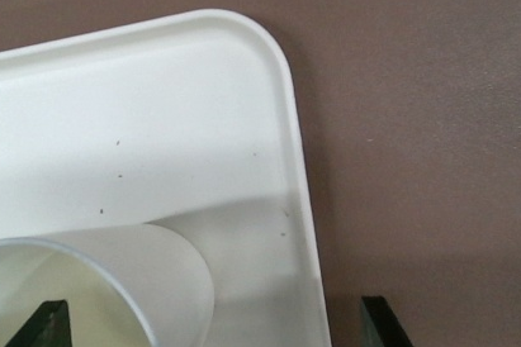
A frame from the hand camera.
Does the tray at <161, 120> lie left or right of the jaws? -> left
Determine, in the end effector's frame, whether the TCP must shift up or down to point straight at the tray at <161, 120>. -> up
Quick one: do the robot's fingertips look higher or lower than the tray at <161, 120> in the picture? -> lower
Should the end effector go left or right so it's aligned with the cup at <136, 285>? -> left
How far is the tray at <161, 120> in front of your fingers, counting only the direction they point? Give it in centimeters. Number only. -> 4.8
